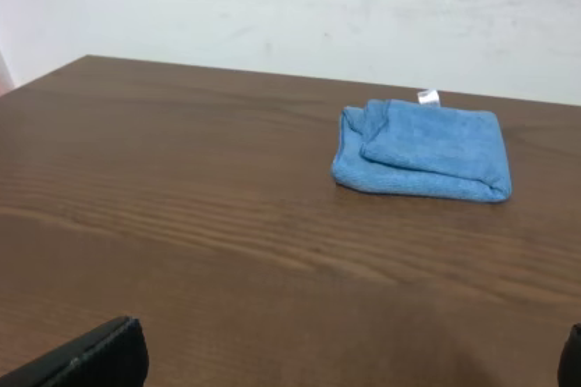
Fingertips to the blue cloth at pixel (420, 149), what's the distance? Give it in centimetres. Return JSON.
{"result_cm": 33.6}
